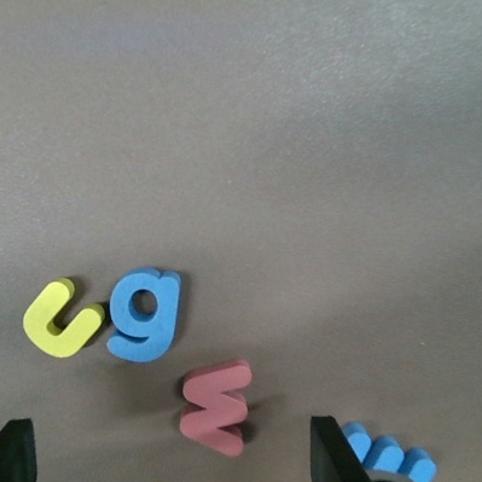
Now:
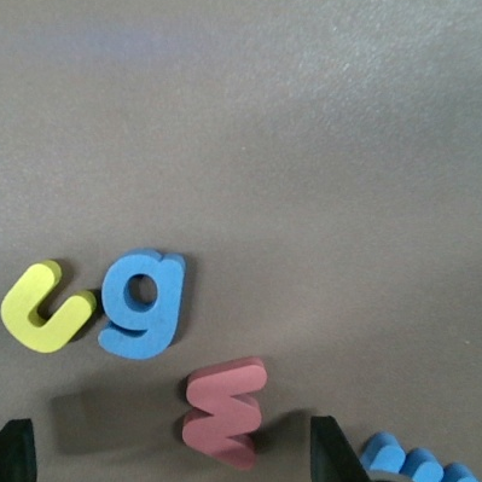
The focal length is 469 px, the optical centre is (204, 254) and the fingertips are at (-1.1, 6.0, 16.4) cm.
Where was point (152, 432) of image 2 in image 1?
[153, 424]
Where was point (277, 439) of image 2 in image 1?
[262, 428]
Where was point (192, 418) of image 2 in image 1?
[188, 412]
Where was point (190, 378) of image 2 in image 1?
[186, 377]
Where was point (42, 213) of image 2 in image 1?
[57, 237]
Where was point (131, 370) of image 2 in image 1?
[135, 370]
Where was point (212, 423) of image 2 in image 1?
[205, 416]
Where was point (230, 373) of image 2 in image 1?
[220, 373]
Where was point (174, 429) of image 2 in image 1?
[173, 421]
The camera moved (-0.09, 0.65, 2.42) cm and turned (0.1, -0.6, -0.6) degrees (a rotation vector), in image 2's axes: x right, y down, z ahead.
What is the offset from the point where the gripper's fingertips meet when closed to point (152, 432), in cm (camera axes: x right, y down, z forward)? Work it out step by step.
In image 1: (153, 424)
Lens distortion: small
Without the rotation = (153, 424) rotated by (-0.1, 0.6, 0.6) degrees = (156, 424)
Disparity in y = 424 - 432 = -8 px, too small to triangulate
Depth by eye ≈ 15.6 cm
Right of the camera = (x - centre x) · depth / focal length = (152 - 204) · 15.6 / 469 = -1.7 cm
Down from the camera = (y - centre y) · depth / focal length = (432 - 254) · 15.6 / 469 = 5.9 cm
Offset = (right, down, depth) - fingertips = (-1.7, 5.9, 15.6) - (-1.1, 6.0, 16.4) = (-0.6, -0.1, -0.8) cm
Between the fingers? yes
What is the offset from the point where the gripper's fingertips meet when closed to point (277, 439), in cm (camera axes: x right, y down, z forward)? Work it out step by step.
In image 1: (262, 428)
Lens distortion: small
Without the rotation = (262, 428) rotated by (-0.1, 0.6, 0.6) degrees = (265, 430)
Disparity in x = 265 - 277 = -12 px
Pixels from centre = 265 - 204 = 61 px
Depth = (focal length · move right - pixels from centre · move ahead) / disparity = (469 · (-0.09) - 61 · 2.42) / (-12) = (-42.21 - 147.62) / (-12) = -189.83 / (-12) = 15.8 cm
Right of the camera = (x - centre x) · depth / focal length = (277 - 204) · 15.8 / 469 = 2.5 cm
Down from the camera = (y - centre y) · depth / focal length = (439 - 254) · 15.8 / 469 = 6.2 cm
Offset = (right, down, depth) - fingertips = (2.5, 6.2, 15.8) - (-1.1, 6.0, 16.4) = (3.6, 0.2, -0.6) cm
Between the fingers? maybe
